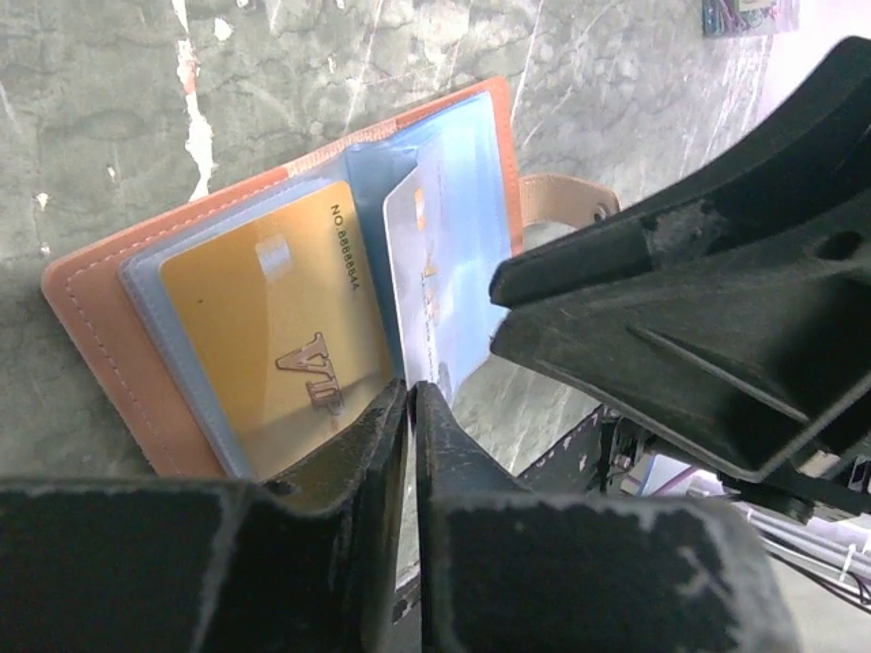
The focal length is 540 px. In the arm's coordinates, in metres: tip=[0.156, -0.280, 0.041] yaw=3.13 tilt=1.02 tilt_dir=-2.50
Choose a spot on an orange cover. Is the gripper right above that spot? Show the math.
Orange cover: at (89, 313)
Going straight down, the gripper lands at: (368, 373)
Offset right in the image: about -0.070 m
Offset up in the image: about 0.036 m
Image right, in the arm's axes = (cos(yaw), sin(yaw)) = (cos(3.13), sin(3.13)) = (-1.000, 0.012)
Image up, in the arm's axes = (-sin(yaw), cos(yaw)) = (-0.012, -1.000)
Move = offset right * image right + offset up * image up = -0.070 * (-1.000, 0.012) + 0.036 * (-0.012, -1.000) = (0.070, -0.037) m
New position = tip + move = (0.156, -0.280) + (0.070, -0.037) = (0.226, -0.317) m
Distance to move = sqrt(0.070^2 + (-0.037)^2) = 0.079 m
Lined up (within 0.02 m)? 0.079 >= 0.02, so no
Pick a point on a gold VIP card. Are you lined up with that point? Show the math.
Gold VIP card: at (272, 340)
Going straight down, the gripper lands at: (368, 373)
Offset right in the image: about -0.032 m
Offset up in the image: about 0.020 m
Image right, in the arm's axes = (cos(yaw), sin(yaw)) = (cos(3.13), sin(3.13)) = (-1.000, 0.012)
Image up, in the arm's axes = (-sin(yaw), cos(yaw)) = (-0.012, -1.000)
Move = offset right * image right + offset up * image up = -0.032 * (-1.000, 0.012) + 0.020 * (-0.012, -1.000) = (0.032, -0.020) m
New position = tip + move = (0.156, -0.280) + (0.032, -0.020) = (0.188, -0.300) m
Distance to move = sqrt(0.032^2 + (-0.020)^2) = 0.038 m
Lined up (within 0.02 m)? 0.038 >= 0.02, so no
